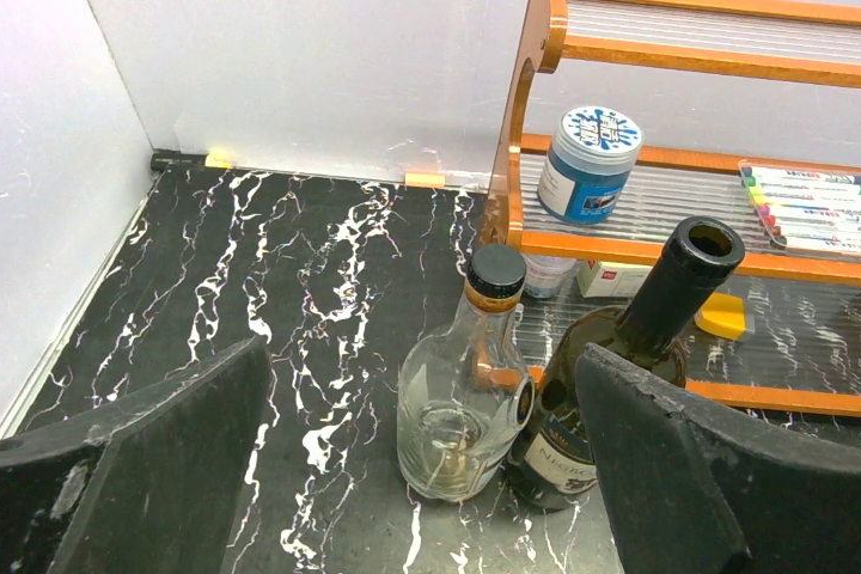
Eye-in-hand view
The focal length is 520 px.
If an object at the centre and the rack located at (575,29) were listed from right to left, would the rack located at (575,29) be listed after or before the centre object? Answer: before
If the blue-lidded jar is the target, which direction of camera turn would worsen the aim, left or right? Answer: left
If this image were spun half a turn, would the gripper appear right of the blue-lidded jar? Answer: yes
